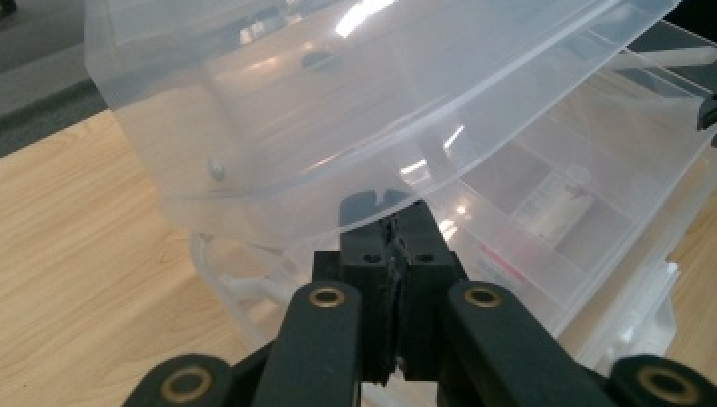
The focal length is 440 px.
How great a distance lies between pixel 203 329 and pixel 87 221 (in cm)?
13.8

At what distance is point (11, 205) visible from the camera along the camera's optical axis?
0.335 metres

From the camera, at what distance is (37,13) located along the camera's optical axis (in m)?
1.492

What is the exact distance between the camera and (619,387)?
57 millimetres

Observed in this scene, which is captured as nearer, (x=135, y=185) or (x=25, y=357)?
(x=25, y=357)

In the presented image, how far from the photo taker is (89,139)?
1.267ft

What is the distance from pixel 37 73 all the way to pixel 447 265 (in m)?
1.640

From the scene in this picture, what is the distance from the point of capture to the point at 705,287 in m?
0.354

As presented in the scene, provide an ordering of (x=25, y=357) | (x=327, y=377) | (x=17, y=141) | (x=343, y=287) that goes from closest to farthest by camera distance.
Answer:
(x=327, y=377) → (x=343, y=287) → (x=25, y=357) → (x=17, y=141)

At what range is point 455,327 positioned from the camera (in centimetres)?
7.0

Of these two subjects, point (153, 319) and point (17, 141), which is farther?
point (17, 141)

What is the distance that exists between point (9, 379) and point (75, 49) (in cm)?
148.0

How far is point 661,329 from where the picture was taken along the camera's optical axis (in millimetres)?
324

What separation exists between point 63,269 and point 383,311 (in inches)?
12.48

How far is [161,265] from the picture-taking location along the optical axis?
31.7 cm

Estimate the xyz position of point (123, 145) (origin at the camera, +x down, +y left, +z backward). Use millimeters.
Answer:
(-53, 216, -386)

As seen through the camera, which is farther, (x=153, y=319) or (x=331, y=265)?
(x=153, y=319)

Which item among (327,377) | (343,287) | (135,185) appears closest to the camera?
(327,377)

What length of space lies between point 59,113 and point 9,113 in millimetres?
124

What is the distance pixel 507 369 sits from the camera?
0.057 meters

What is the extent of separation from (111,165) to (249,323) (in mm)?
199

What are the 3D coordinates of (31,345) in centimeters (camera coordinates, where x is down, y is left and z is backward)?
(9.4, 21.5, -27.2)

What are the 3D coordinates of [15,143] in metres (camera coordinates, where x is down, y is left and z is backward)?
(-0.171, 0.979, -1.176)
